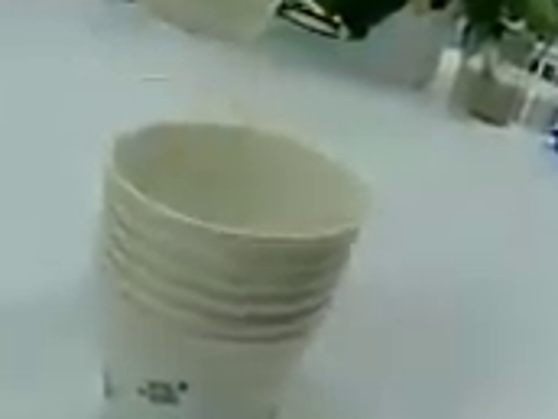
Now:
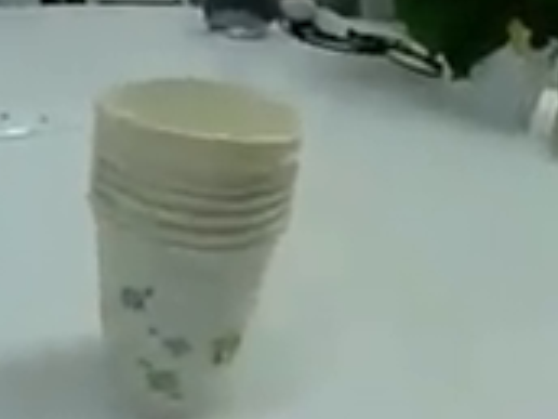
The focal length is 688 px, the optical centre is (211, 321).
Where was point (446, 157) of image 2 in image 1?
[341, 116]
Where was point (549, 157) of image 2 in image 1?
[450, 118]
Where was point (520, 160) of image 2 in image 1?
[425, 124]
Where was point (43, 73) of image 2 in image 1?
out of view
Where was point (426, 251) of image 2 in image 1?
hidden
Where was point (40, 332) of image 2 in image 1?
out of view
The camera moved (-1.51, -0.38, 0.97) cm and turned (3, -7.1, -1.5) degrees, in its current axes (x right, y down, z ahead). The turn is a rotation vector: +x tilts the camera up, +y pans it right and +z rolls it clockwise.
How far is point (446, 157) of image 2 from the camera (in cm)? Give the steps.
Match in image 1: (341, 116)
Lens distortion: too large to triangulate
Depth by eye ≈ 62.6 cm
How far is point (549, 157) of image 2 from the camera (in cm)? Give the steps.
Match in image 1: (450, 118)
Lens distortion: too large to triangulate
Depth by eye ≈ 70.9 cm
